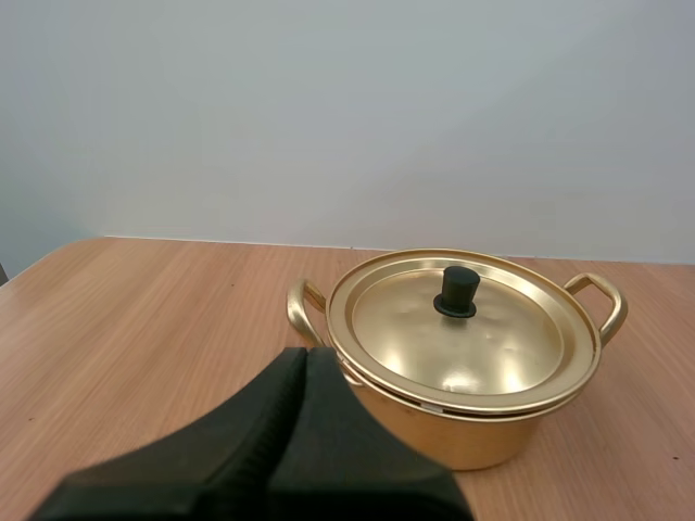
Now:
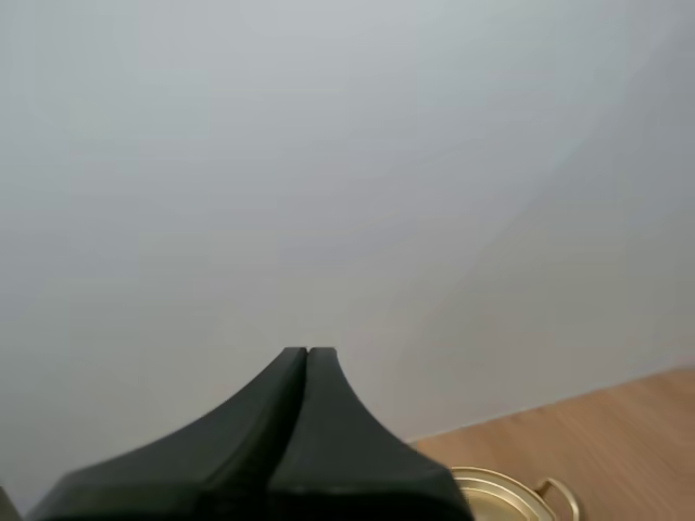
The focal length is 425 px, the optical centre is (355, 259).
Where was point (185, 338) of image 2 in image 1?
[170, 22]
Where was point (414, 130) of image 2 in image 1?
out of view
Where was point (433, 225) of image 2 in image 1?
out of view
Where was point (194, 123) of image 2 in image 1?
out of view
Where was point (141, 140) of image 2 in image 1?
out of view
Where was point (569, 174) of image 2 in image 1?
out of view
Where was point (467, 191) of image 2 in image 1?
out of view
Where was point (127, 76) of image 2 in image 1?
out of view
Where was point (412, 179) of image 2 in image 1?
out of view
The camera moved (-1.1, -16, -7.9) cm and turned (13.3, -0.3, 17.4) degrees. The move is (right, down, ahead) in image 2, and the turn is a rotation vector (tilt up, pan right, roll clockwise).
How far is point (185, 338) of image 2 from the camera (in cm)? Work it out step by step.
Same point in image 1: (170, 22)
Lens distortion: small
Without the rotation = (170, 22) rotated by (-13.3, 0.3, -17.4) degrees = (144, 196)
Disparity in y = 196 - 338 = -142 px
Pixels from centre = 196 - 259 = -63 px
Depth = (focal length * move down - pixels from centre * move ahead) / disparity = (425 * (-16) - (-63) * (-7.9)) / (-142) = (-6800 - 497.7) / (-142) = -7297.7 / (-142) = 51.4 cm
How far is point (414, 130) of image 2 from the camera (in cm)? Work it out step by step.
Same point in image 1: out of view, so can't triangulate
Depth by eye ≈ 46.0 cm
